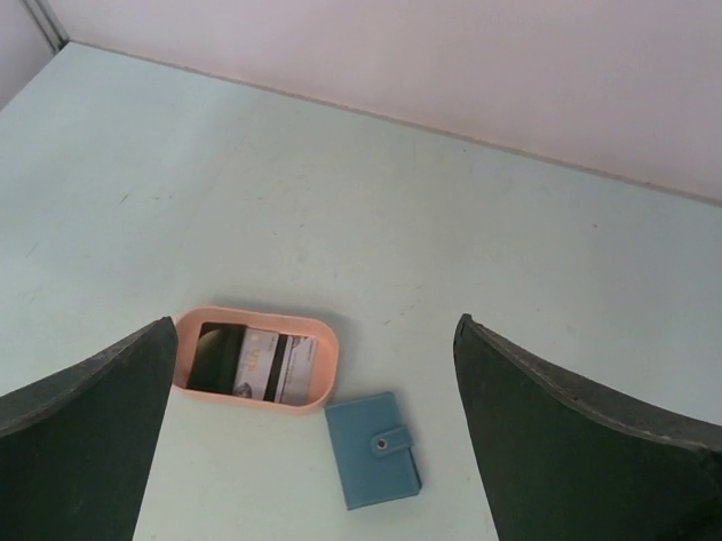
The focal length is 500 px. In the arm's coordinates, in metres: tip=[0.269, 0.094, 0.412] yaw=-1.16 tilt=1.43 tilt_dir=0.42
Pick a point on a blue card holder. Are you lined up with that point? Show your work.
Blue card holder: pixel (366, 428)
Where the gripper would land, going straight down: (350, 490)
Error right in the image ≈ 0.019 m
Error up in the image ≈ 0.059 m
Image right, in the arm's axes = (cos(yaw), sin(yaw)) = (cos(-1.16), sin(-1.16)) = (0.399, -0.917)
Image up, in the arm's axes = (-sin(yaw), cos(yaw)) = (0.917, 0.399)
Move = error right × image right + error up × image up = 0.019 × (0.399, -0.917) + 0.059 × (0.917, 0.399) = (0.062, 0.006) m
Target = tip + move = (0.269, 0.094) + (0.062, 0.006) = (0.331, 0.100) m
Length of the move = √(0.062² + 0.006²) = 0.062 m
Lined up (within 0.02 m)? 0.062 ≥ 0.02, so no
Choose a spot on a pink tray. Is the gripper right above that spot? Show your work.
Pink tray: pixel (283, 324)
Where the gripper would land, going straight down: (350, 490)
Error right in the image ≈ -0.071 m
Error up in the image ≈ 0.179 m
Image right, in the arm's axes = (cos(yaw), sin(yaw)) = (cos(-1.16), sin(-1.16)) = (0.399, -0.917)
Image up, in the arm's axes = (-sin(yaw), cos(yaw)) = (0.917, 0.399)
Move = error right × image right + error up × image up = -0.071 × (0.399, -0.917) + 0.179 × (0.917, 0.399) = (0.136, 0.137) m
Target = tip + move = (0.269, 0.094) + (0.136, 0.137) = (0.405, 0.231) m
Length of the move = √(0.136² + 0.137²) = 0.193 m
Lined up (within 0.02 m)? 0.193 ≥ 0.02, so no
